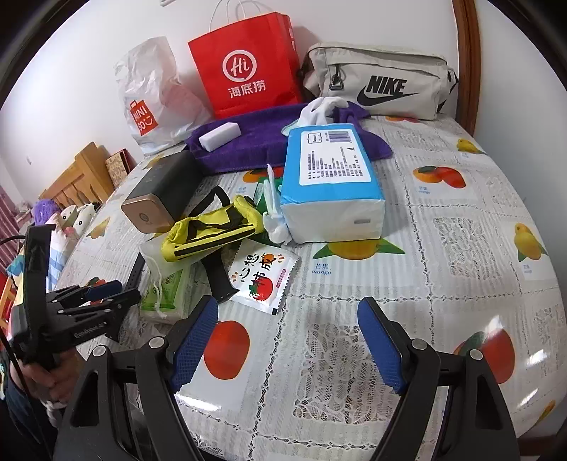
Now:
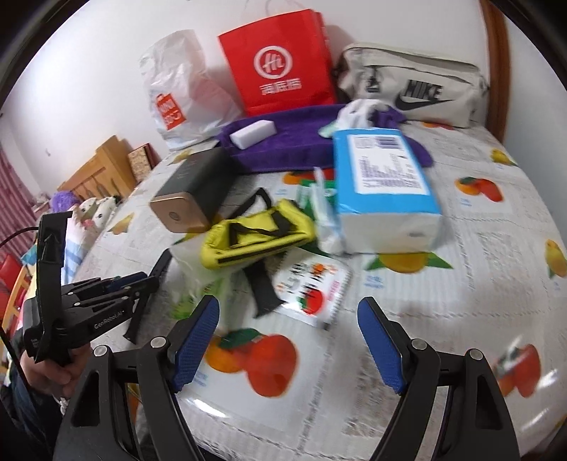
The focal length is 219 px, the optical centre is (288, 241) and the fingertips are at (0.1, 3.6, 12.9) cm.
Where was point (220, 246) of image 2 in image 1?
[178, 240]
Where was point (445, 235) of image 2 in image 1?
[400, 222]
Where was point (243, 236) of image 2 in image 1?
[200, 231]
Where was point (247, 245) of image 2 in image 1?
[201, 238]
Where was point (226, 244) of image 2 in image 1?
[184, 239]
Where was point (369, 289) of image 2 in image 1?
[317, 276]
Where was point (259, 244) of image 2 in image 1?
[211, 237]
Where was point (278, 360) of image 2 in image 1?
[232, 345]
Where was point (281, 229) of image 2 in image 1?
[234, 223]
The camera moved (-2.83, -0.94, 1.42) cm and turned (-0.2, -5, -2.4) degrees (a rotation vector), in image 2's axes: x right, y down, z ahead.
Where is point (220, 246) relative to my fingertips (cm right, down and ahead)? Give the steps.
In image 1: (178, 240)
Lens distortion: too large to triangulate
Depth by eye ≈ 18.5 cm
Right of the camera ≈ -5.9 cm
Down from the camera ≈ 0.4 cm
Offset = (right, down, depth) − fingertips = (-5.9, 0.4, 18.5) − (0.1, 3.6, 12.9) = (-6.0, -3.2, 5.6) cm
Is that point where the fingertips would close? no
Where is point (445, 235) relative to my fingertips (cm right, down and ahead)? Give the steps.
In image 1: (400, 222)
Lens distortion: too large to triangulate
Depth by eye ≈ 18.6 cm
Right of the camera ≈ 16.6 cm
Down from the camera ≈ -0.6 cm
Offset = (right, down, depth) − fingertips = (16.6, -0.6, 18.6) − (0.1, 3.6, 12.9) = (16.5, -4.2, 5.7) cm
Is that point where the fingertips would close? no
